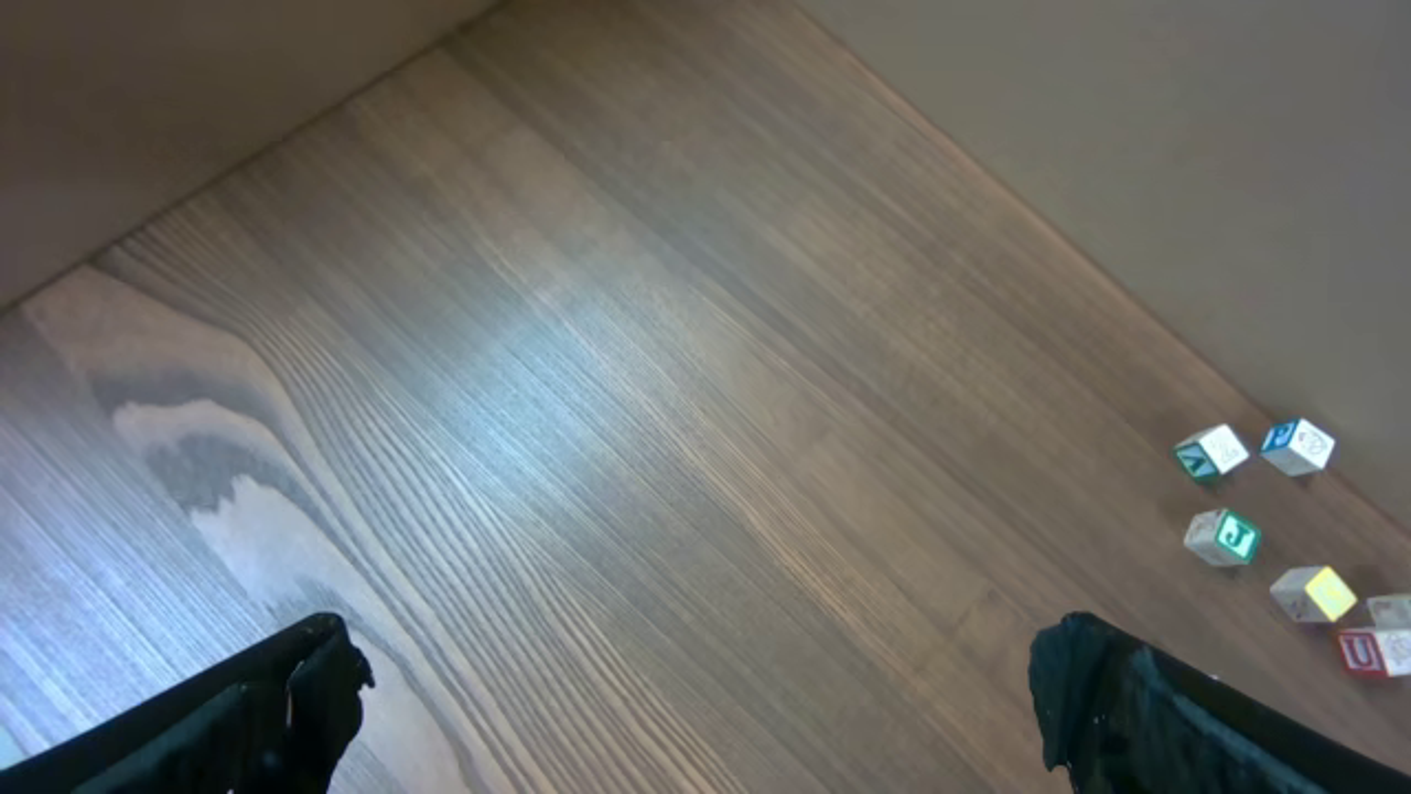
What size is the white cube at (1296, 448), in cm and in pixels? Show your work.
True span ≈ 4.0 cm
Opposite edges: (1282, 471), (1311, 427)
Apparent span = sqrt((1311 - 1282)^2 + (471 - 427)^2) = 53 px
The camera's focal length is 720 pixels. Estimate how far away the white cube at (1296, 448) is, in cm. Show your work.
Depth = focal length * true span / apparent span = 720 * 4.0 / 53 = 54.3 cm
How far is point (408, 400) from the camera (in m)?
0.521
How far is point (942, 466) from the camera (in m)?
0.548
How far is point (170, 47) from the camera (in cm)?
46.1
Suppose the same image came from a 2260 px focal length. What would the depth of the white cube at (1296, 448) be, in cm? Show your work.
Depth = focal length * true span / apparent span = 2260 * 4.0 / 53 = 170.6 cm
